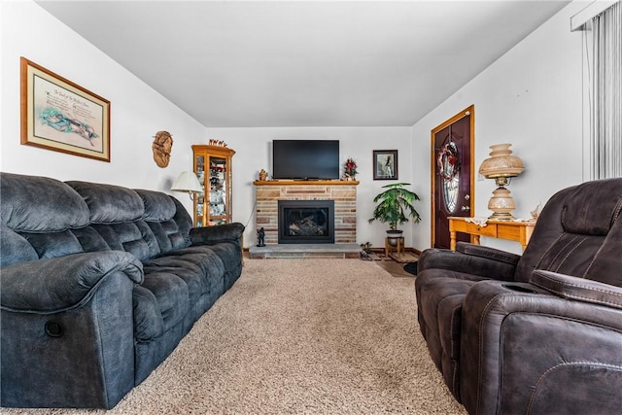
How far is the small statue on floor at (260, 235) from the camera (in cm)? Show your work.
Endpoints: (261, 227), (261, 247)
Actual size ≈ 36.4 cm
Size in the image = 247 - 227 = 20 px
Focal length ≈ 270 px
Depth = focal length × actual size / size in the image = 270 × 36.4 / 20 = 491.4 cm
